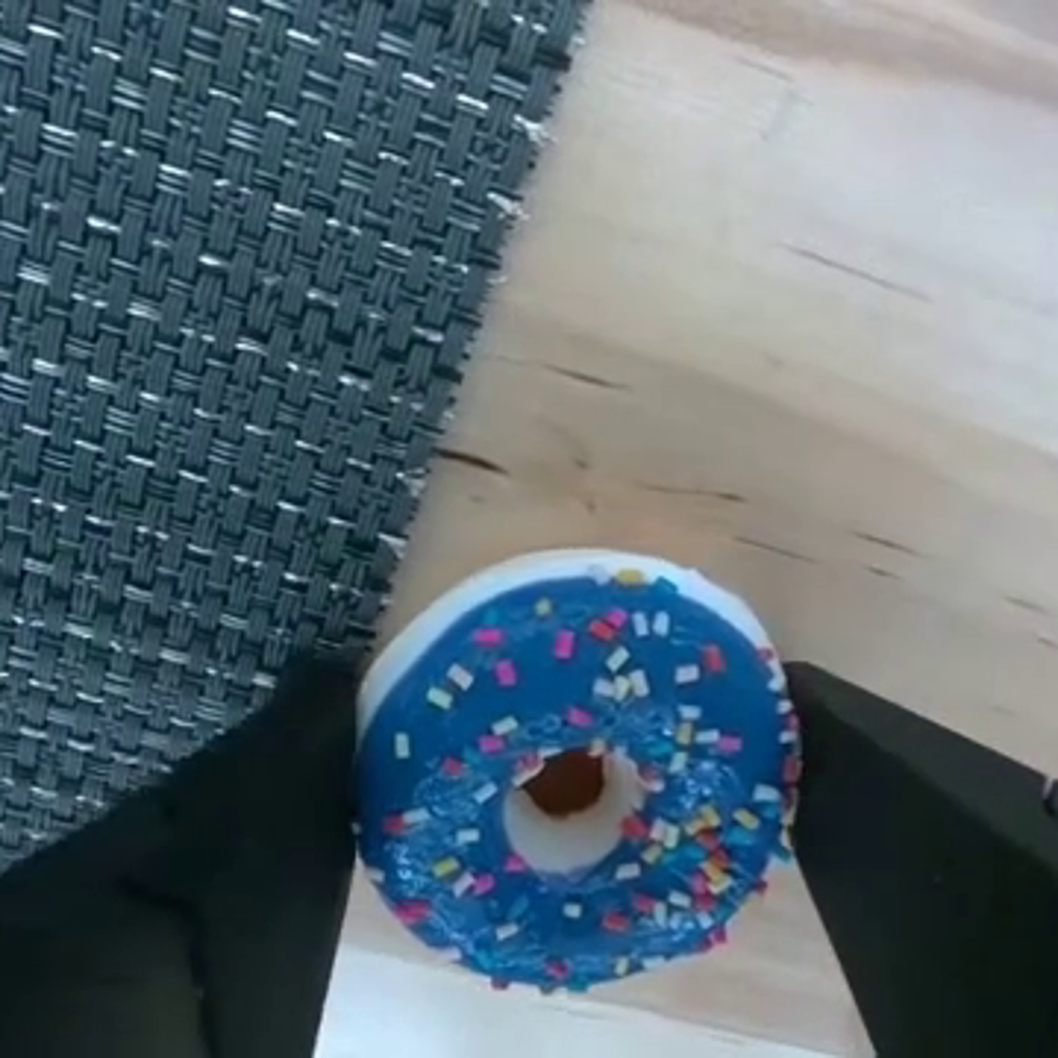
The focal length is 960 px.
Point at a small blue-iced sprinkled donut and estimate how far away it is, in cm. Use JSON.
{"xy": [586, 662], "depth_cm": 8.9}
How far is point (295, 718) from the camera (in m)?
0.089
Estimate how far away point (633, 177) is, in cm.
9.0
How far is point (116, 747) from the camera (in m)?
0.110
